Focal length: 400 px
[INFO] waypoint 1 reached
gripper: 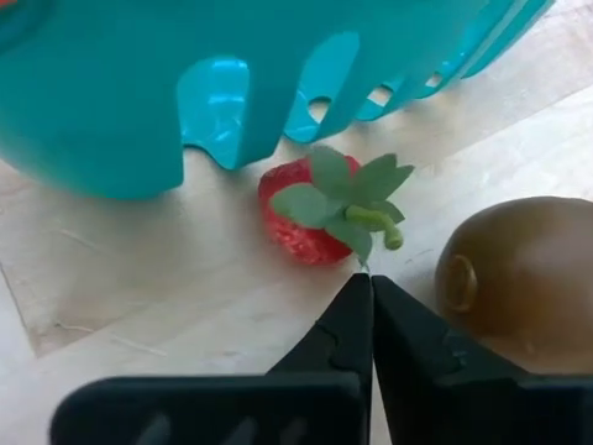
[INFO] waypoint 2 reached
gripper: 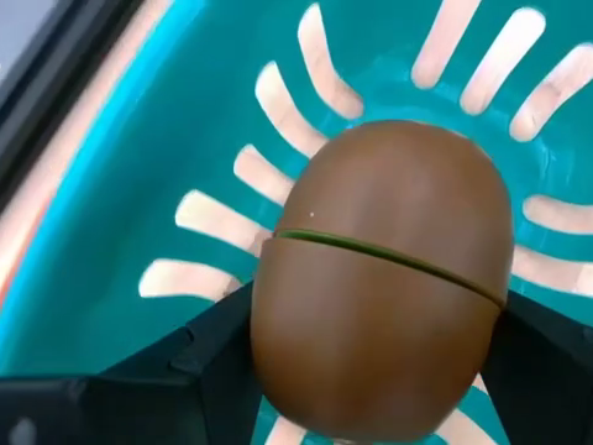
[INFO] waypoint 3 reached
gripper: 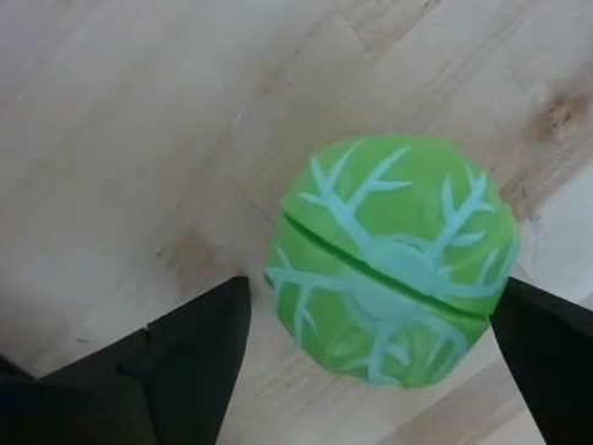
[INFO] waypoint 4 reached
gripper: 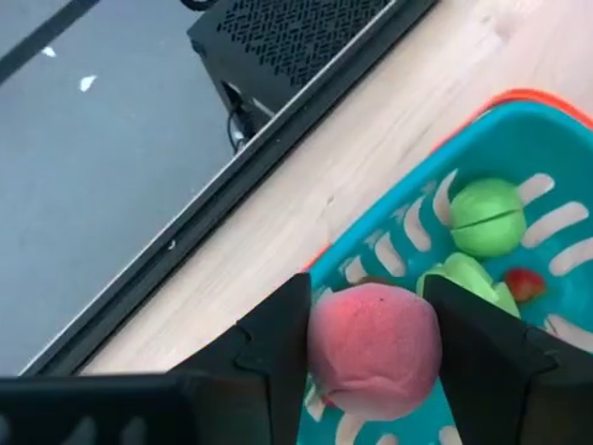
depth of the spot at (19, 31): 55 inches
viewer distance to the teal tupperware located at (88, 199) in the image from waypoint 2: 4 inches
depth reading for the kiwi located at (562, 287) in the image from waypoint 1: 3 inches
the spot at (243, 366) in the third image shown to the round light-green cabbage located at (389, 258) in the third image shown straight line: 3 inches
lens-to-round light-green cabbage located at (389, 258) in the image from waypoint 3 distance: 3 inches
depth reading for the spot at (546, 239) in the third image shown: 4 inches
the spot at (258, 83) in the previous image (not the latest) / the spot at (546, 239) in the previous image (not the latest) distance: 3 inches
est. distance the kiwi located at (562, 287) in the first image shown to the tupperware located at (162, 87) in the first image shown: 4 inches
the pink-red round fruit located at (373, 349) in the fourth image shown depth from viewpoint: 3 inches
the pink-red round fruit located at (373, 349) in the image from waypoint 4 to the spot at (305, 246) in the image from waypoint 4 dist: 8 inches
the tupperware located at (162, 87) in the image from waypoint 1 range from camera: 3 inches
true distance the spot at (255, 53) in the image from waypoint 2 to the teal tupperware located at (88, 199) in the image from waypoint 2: 3 inches
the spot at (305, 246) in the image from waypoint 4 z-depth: 11 inches
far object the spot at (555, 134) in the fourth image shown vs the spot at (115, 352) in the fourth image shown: the spot at (115, 352) in the fourth image shown
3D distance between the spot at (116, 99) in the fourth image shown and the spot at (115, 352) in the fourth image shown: 48 inches
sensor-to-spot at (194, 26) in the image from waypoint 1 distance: 3 inches
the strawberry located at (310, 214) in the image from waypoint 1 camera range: 5 inches
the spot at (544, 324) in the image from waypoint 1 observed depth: 3 inches
